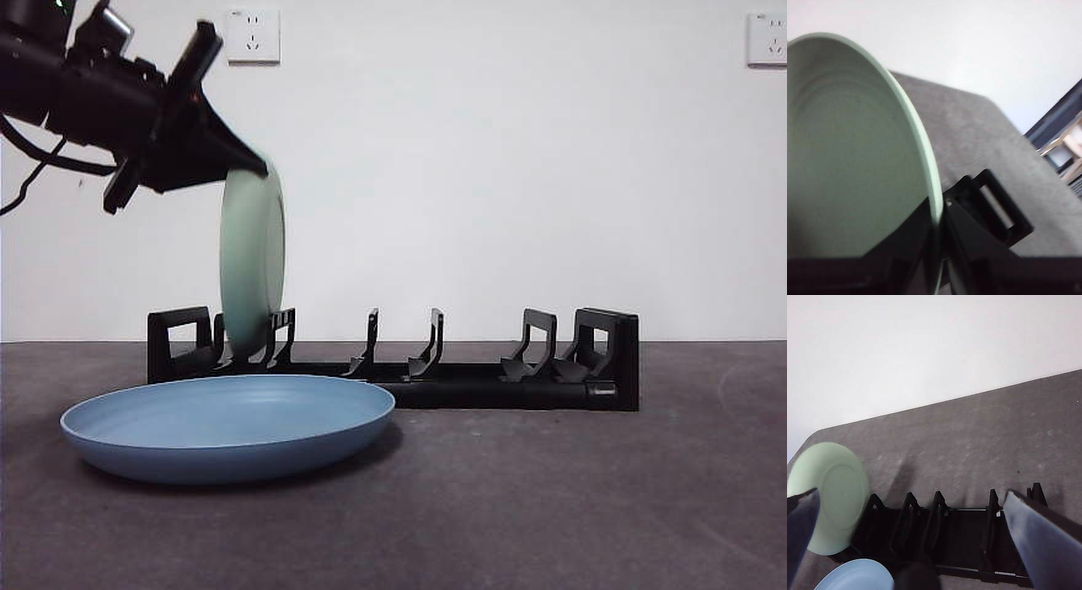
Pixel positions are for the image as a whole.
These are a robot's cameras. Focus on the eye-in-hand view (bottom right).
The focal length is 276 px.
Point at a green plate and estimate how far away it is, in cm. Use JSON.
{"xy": [829, 494], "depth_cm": 43.5}
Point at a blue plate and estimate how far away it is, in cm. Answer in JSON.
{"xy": [856, 577], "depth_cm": 50.3}
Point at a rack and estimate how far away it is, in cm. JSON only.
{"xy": [951, 537], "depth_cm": 47.4}
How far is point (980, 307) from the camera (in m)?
0.617
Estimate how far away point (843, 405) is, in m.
0.961
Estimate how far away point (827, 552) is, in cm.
44.4
